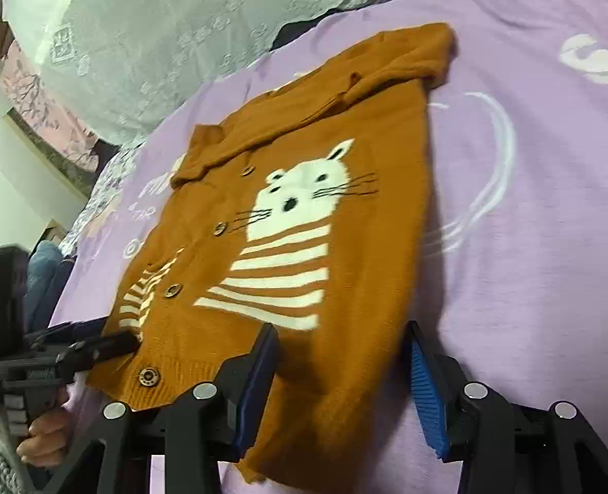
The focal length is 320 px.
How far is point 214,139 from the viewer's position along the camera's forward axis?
40.4 centimetres

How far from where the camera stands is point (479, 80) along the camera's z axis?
18.1cm

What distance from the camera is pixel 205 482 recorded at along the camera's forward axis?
4.7 centimetres

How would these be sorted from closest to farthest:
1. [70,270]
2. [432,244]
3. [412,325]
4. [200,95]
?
[412,325]
[432,244]
[70,270]
[200,95]

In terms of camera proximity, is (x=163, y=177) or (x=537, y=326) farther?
(x=163, y=177)

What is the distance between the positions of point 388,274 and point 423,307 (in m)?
0.020

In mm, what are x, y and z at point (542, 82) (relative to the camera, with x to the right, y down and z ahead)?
(153, -111, 144)

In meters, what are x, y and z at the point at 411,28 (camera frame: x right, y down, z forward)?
(0.104, -0.229, 0.258)

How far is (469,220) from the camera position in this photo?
4.98 inches

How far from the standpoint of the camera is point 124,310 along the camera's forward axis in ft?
0.814

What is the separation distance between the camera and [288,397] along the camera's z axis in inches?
4.44

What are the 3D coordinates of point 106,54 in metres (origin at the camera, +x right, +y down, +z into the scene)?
(-0.628, -0.583, 0.701)

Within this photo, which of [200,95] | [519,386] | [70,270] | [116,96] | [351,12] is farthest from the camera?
[116,96]

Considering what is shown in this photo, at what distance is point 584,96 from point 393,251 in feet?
0.521

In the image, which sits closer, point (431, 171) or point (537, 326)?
point (537, 326)

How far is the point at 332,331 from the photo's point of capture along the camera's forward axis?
12.1 cm

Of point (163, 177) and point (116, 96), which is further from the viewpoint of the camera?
point (116, 96)

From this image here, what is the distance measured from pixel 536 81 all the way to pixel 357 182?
0.480ft

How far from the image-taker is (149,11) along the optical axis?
1.947 feet

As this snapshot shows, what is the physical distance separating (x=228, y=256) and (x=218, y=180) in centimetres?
13.8

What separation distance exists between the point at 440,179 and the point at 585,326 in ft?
0.321

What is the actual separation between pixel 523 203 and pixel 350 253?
0.272 ft

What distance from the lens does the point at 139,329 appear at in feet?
0.711
